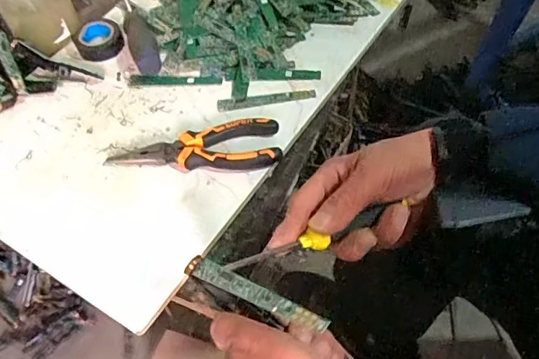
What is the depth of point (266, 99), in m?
0.48
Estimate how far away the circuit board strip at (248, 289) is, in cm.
30.7
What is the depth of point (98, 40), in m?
0.53
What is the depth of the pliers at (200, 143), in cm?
45.1
